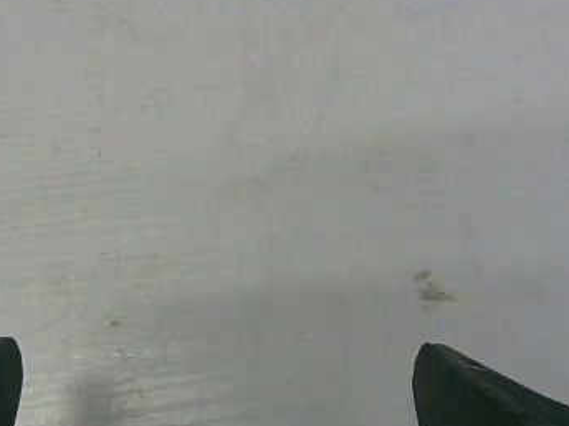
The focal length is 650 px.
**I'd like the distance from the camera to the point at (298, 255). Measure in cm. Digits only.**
19.0

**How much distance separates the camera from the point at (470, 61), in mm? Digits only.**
216

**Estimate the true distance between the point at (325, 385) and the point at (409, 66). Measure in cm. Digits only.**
10.5

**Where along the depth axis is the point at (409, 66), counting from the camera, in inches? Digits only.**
8.5

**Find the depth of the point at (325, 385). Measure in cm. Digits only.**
17.6

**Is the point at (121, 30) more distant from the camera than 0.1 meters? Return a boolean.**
true

